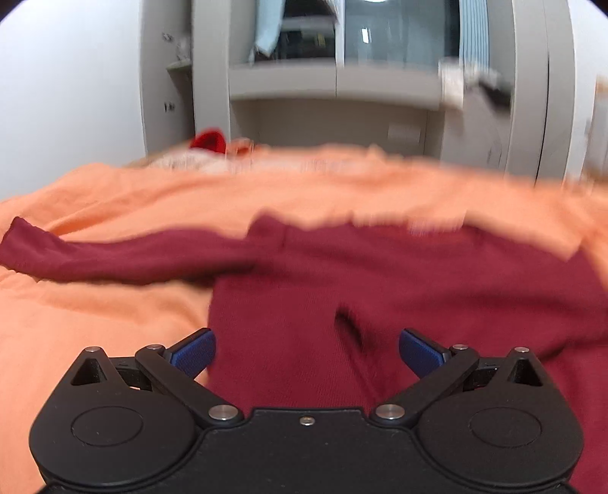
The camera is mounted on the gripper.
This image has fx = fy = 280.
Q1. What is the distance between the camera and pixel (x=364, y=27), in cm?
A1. Approx. 179.4 cm.

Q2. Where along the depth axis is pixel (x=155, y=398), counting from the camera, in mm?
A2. Approx. 61 mm.

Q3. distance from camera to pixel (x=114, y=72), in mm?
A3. Approx. 1102 mm.

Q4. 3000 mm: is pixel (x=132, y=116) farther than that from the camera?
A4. No.

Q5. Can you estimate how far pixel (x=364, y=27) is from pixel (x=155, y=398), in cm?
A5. Approx. 273.1 cm.

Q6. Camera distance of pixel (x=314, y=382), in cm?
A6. Approx. 16.5 cm.

